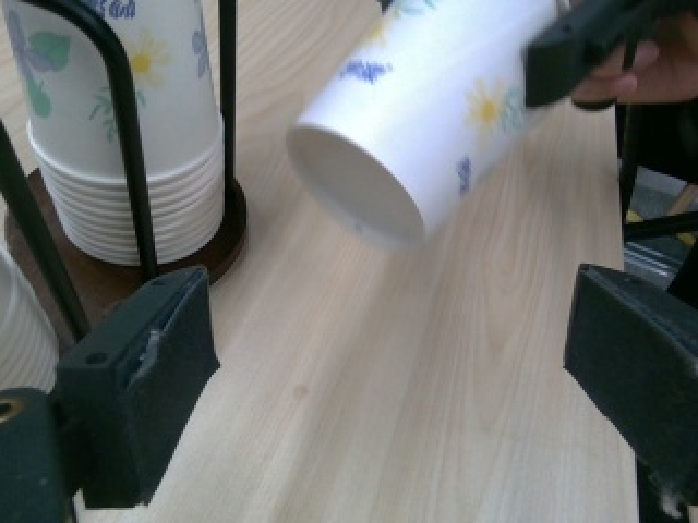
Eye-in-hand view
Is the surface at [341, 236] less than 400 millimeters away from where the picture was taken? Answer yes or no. Yes
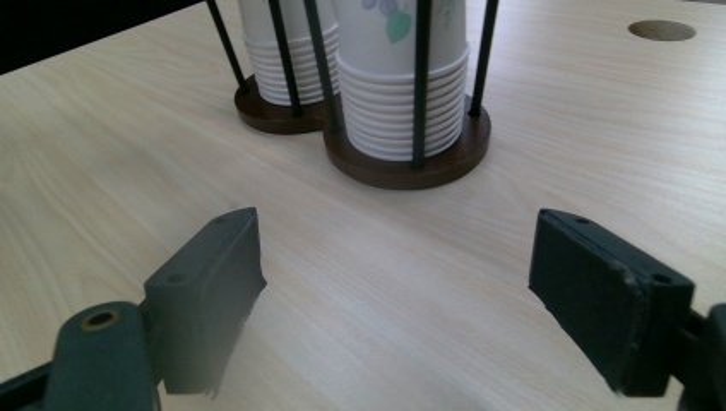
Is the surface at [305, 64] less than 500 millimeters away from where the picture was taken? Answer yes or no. Yes
